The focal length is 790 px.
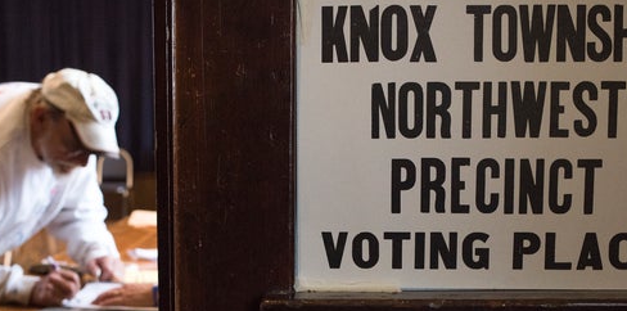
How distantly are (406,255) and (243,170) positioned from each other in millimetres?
173

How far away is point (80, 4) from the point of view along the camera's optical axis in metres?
7.17

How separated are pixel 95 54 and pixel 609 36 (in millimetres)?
6897

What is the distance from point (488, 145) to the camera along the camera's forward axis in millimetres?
735

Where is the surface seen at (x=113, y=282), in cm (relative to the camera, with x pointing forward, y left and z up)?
(223, 57, -36)

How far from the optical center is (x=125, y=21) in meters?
7.14

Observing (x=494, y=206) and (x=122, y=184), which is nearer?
(x=494, y=206)

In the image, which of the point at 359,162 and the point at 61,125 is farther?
the point at 61,125

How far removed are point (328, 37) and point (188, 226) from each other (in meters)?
0.21

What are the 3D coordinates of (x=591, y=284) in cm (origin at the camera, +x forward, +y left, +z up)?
(75, -26, -12)

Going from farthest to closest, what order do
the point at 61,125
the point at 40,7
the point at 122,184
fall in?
the point at 40,7, the point at 122,184, the point at 61,125

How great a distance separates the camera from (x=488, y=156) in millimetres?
736

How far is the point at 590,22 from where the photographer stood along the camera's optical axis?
732 mm

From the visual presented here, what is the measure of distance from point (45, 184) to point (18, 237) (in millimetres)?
211

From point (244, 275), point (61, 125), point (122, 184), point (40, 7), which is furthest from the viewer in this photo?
point (40, 7)

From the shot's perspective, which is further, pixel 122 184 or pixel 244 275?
pixel 122 184

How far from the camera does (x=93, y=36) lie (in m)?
7.19

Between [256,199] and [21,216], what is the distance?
169cm

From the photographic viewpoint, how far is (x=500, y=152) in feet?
2.42

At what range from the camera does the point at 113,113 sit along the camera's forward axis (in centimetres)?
220

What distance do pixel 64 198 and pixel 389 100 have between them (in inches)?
75.1

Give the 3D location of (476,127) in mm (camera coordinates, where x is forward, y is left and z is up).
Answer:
(733, -147, 25)

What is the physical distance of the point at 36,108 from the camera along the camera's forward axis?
2.11m
